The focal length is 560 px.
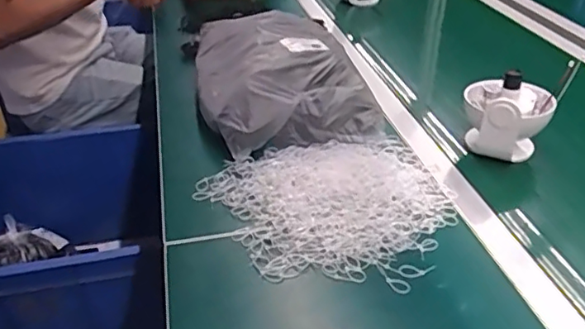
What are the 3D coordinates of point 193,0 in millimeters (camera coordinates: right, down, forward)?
(-225, -374, 1286)

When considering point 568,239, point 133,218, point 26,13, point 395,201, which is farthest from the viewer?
point 133,218

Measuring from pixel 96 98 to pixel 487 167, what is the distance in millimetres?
917

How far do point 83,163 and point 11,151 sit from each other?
14.1 centimetres

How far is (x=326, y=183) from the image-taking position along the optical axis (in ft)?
2.278

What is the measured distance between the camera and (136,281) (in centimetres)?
91.7

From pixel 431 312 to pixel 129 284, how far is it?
551mm

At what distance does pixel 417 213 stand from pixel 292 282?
17.6cm

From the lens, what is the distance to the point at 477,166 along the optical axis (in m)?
0.810

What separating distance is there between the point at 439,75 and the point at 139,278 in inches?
48.72

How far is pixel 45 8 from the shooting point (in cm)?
120.7

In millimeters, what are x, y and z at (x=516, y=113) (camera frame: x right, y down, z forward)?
(286, -65, 719)

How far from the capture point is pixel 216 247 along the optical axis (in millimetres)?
623

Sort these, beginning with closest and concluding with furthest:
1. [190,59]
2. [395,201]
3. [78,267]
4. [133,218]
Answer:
[395,201] < [78,267] < [190,59] < [133,218]

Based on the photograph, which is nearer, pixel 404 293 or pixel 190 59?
pixel 404 293

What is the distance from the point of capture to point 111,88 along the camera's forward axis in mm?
1332

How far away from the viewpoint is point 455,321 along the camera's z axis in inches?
21.01

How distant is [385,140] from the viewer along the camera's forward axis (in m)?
0.794

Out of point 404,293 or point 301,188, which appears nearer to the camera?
point 404,293

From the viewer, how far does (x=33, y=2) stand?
1.170 metres

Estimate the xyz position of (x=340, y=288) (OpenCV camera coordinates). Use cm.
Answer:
(4.8, 12.7, 57.5)

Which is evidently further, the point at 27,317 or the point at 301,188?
the point at 27,317

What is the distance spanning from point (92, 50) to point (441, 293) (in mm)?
1100
